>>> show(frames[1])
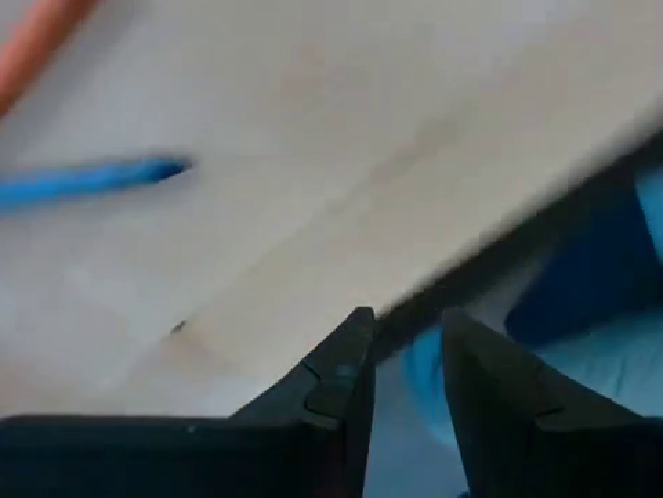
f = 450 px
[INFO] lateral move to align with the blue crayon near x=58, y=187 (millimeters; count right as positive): -114
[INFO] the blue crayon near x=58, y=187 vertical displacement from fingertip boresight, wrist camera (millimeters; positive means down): -26
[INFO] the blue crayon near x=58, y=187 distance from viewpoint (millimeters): 147
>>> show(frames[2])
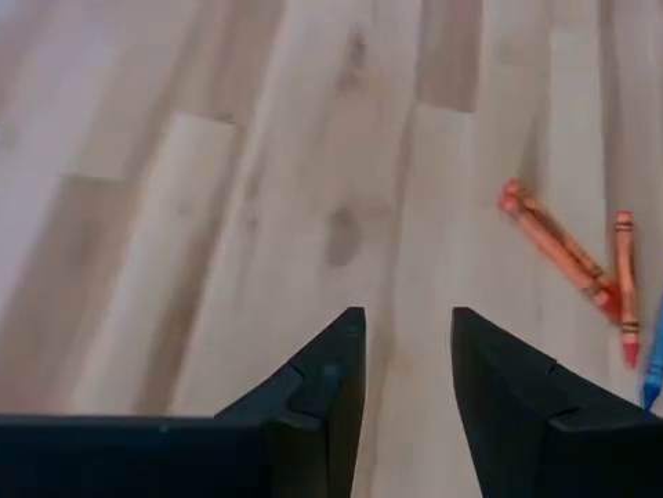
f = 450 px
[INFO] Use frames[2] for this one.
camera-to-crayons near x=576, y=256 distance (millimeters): 256
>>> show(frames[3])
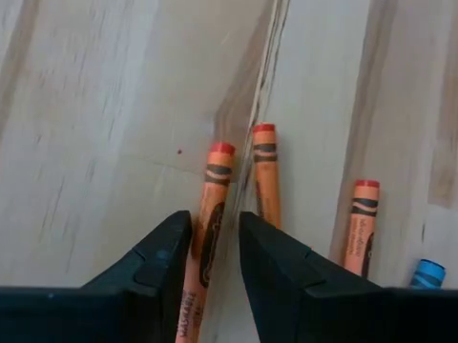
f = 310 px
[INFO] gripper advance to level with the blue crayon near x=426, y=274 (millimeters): 7
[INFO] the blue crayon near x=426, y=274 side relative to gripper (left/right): right
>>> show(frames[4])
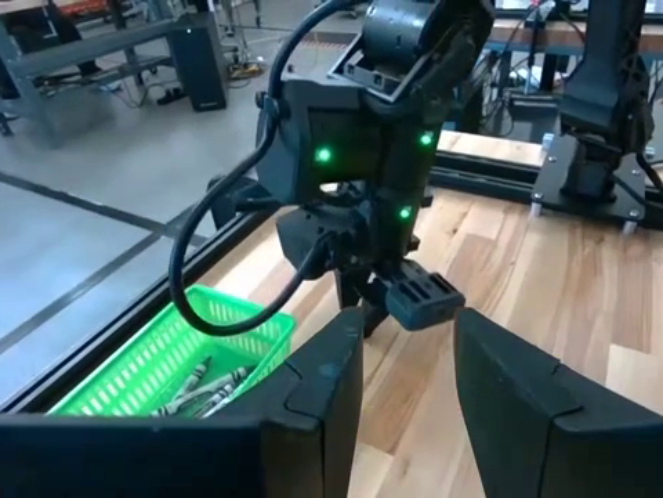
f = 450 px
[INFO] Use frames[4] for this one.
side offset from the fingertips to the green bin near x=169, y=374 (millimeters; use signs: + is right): -182
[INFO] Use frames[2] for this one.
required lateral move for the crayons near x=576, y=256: right
